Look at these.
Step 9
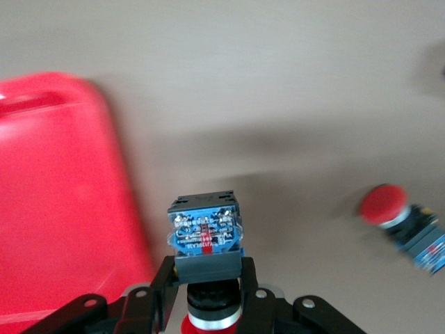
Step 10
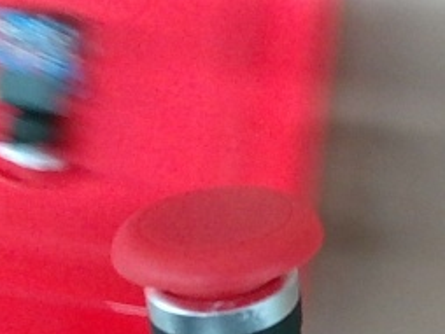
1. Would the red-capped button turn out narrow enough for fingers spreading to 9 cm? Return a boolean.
True
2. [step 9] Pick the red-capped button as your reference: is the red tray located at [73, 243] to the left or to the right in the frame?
left
